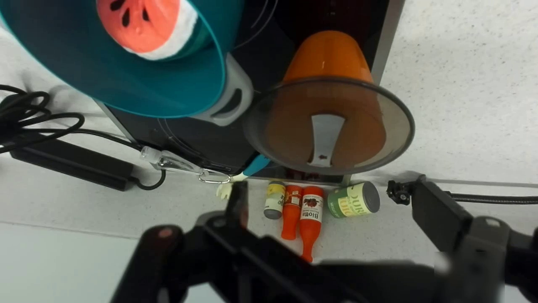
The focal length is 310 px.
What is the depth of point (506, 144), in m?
0.323
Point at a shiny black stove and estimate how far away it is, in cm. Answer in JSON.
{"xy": [217, 150], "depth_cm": 42.2}
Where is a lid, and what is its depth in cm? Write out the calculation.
Position in the image: (329, 124)
Edge pixels: (243, 125), (414, 125)
Apparent span = 414 − 243 = 171 px
Physical span ≈ 10.7 cm
Distance = focal length × physical span / apparent span = 310 × 10.7 / 171 = 19.4 cm
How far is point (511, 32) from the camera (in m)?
0.216
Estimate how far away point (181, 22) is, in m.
0.174
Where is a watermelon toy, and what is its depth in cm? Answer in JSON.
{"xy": [157, 28], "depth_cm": 18.1}
